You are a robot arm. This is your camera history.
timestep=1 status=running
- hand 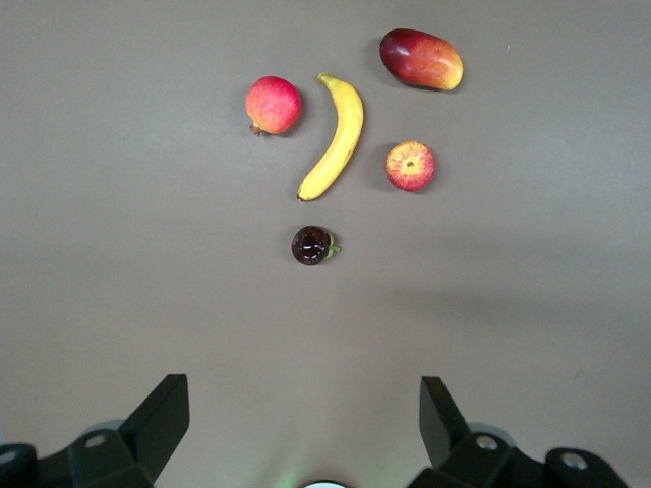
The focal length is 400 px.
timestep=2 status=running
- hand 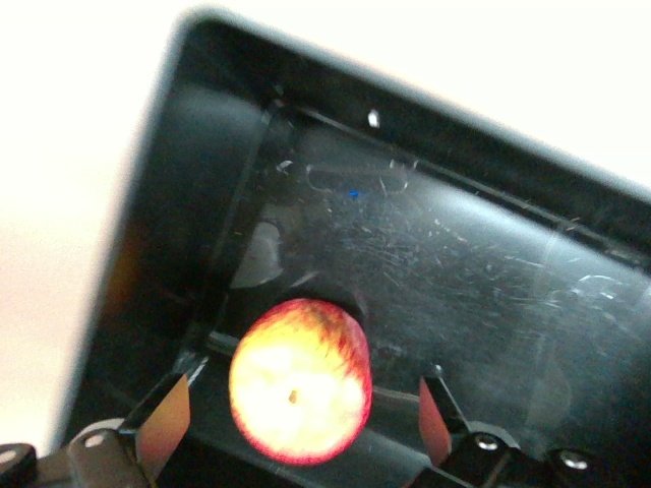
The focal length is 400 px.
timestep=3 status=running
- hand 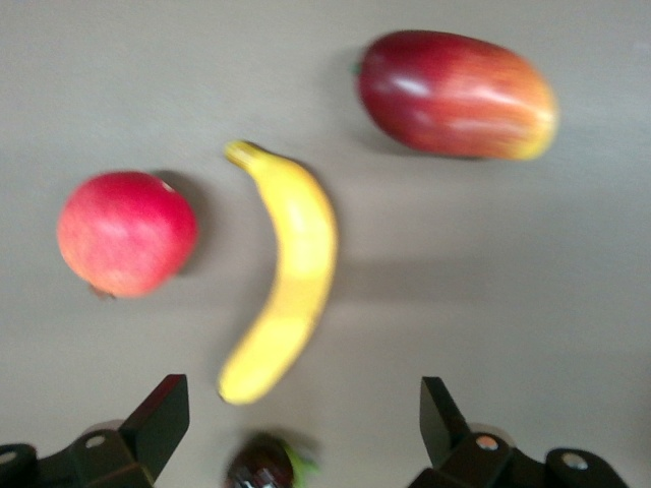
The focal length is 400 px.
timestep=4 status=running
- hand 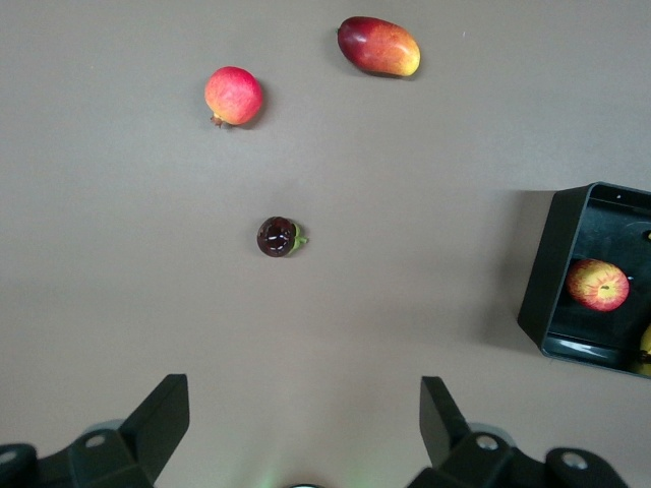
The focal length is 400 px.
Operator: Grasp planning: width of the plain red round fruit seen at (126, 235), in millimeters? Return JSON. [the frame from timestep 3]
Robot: {"value_mm": 75}
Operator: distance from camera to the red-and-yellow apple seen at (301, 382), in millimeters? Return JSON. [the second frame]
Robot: {"value_mm": 174}
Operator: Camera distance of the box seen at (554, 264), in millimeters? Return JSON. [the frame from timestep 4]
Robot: {"value_mm": 544}
